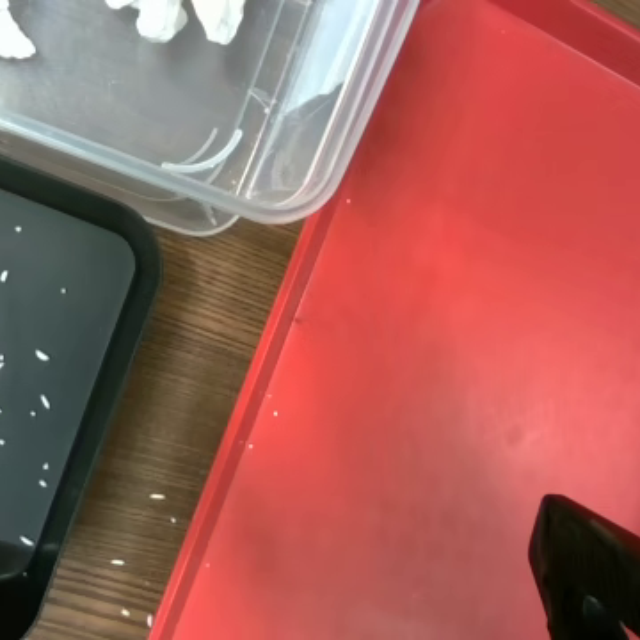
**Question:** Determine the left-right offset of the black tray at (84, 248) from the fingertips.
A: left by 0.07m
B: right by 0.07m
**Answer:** A

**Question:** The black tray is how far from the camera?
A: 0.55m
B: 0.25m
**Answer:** B

